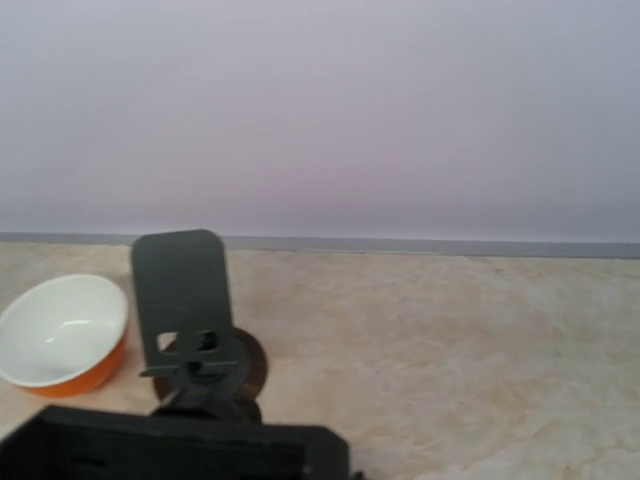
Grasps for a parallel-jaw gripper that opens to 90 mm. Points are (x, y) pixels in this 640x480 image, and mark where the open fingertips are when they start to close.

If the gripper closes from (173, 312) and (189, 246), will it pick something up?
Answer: Yes

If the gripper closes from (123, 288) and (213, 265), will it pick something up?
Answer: No

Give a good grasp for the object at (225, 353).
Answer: [[127, 279], [238, 274]]

